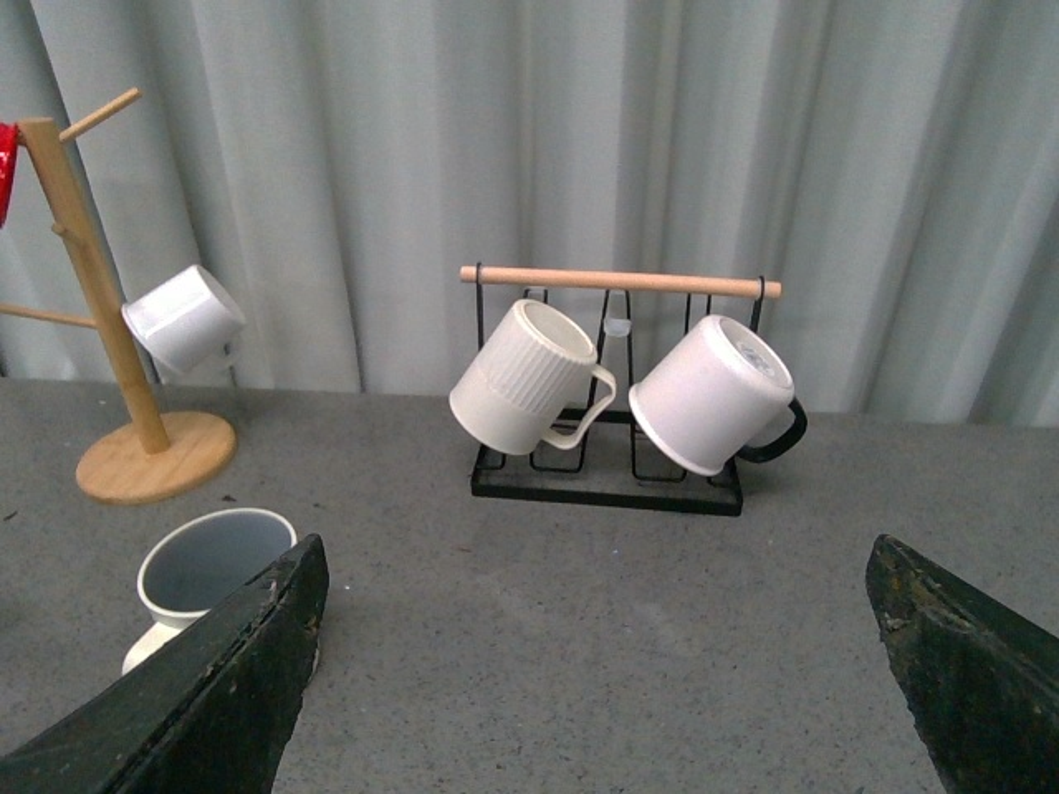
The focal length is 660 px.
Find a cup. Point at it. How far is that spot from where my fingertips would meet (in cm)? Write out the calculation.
Where the fingertips would meet: pixel (582, 552), depth ≈ 10.0 cm
Cup: pixel (535, 364), depth ≈ 46.9 cm
Forward = object depth - fingertip depth = 46.9 - 10.0 = 36.9 cm
Right of the fingertips ≈ -0.5 cm
Down from the fingertips ≈ -5.1 cm
Distance = √(forward² + right² + down²) = √(36.9² + (-0.5)² + (-5.1)²) = 37.3 cm
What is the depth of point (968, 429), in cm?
65.8
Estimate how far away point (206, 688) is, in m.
0.07
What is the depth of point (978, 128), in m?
0.57
